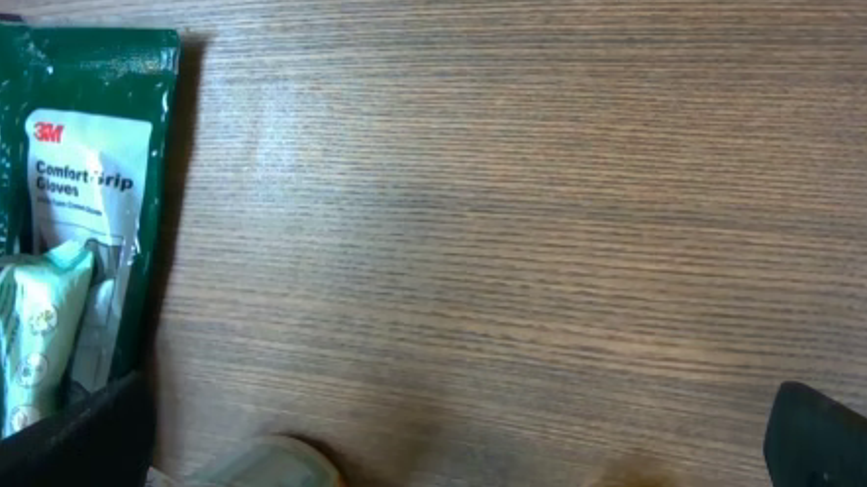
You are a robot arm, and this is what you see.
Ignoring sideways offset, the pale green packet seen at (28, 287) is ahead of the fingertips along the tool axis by 13.6 cm.
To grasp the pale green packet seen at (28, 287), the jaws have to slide left.
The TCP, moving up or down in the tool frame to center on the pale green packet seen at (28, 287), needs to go 7.1 cm down.
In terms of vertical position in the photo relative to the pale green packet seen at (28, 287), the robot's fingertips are further down.
